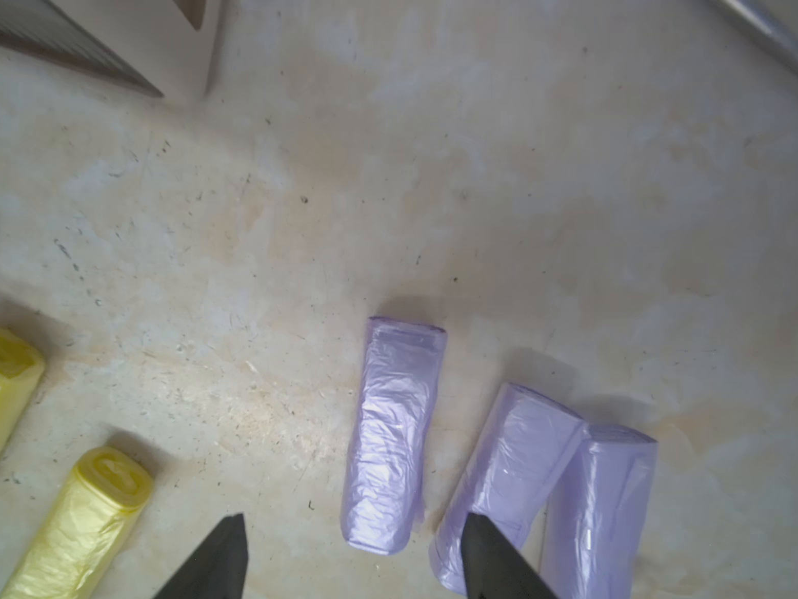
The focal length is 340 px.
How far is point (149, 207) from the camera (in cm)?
16.5
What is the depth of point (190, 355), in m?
0.178
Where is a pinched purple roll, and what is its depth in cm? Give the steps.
Location: (406, 347)
Endpoints: (375, 552), (408, 323)
Size in the image = sqrt((408 - 375)^2 + (552 - 323)^2) = 231 px
Real size ≈ 10.1 cm
Depth = focal length * real size / size in the image = 340 * 10.1 / 231 = 14.9 cm
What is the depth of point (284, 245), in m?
0.168
